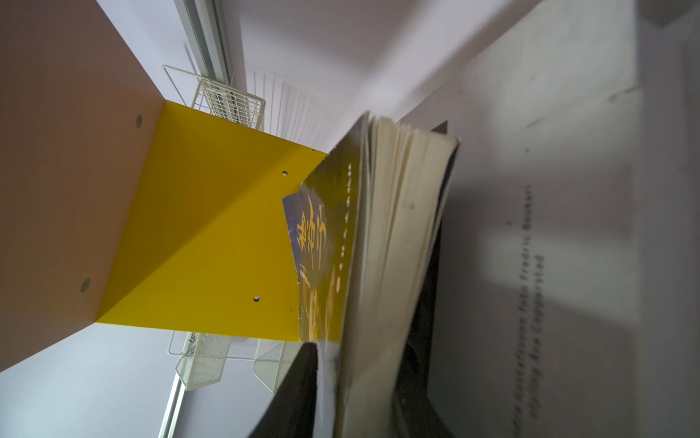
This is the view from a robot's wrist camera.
Q: depth of the point at (243, 53)
A: 299 millimetres
Q: depth of the point at (334, 367)
A: 71 millimetres
Q: depth of the point at (252, 285)
A: 251 millimetres
Q: depth of the point at (376, 326)
A: 68 millimetres
Q: depth of the point at (381, 236)
A: 68 millimetres
Q: depth of the point at (365, 244)
A: 67 millimetres
Q: I'd like the distance from the camera to the point at (260, 26).
A: 258 millimetres
